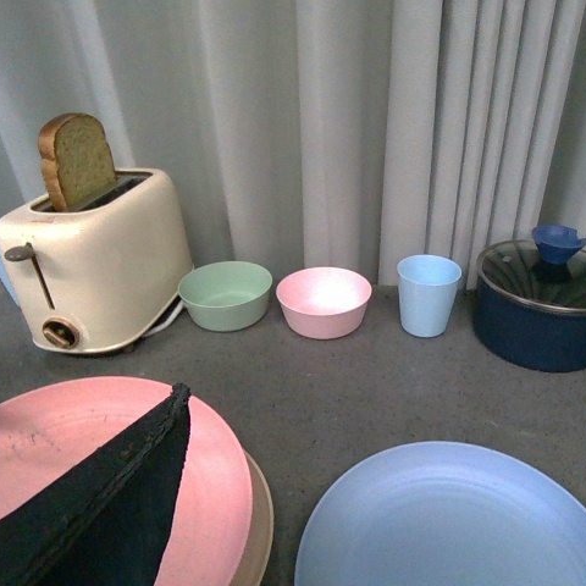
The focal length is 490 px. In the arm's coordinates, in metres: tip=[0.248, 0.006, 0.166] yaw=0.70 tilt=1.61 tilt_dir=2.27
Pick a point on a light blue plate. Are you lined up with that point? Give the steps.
Light blue plate: at (430, 513)
Going straight down, the gripper lands: below the picture
Offset right in the picture ~ 0.051 m
Offset up in the picture ~ 0.181 m
Picture right, in the arm's axes = (cos(yaw), sin(yaw)) = (cos(0.70), sin(0.70)) = (0.765, 0.644)
Picture up, in the arm's axes = (-sin(yaw), cos(yaw)) = (-0.644, 0.765)
Move = offset right * picture right + offset up * picture up = 0.051 * (0.765, 0.644) + 0.181 * (-0.644, 0.765) = (-0.078, 0.171) m
New position = tip + move = (0.248, 0.006) + (-0.078, 0.171) = (0.170, 0.177) m
Distance to move = sqrt((-0.078)**2 + 0.171**2) = 0.188 m
Lined up (within 0.02 m)? 0.188 >= 0.02, so no
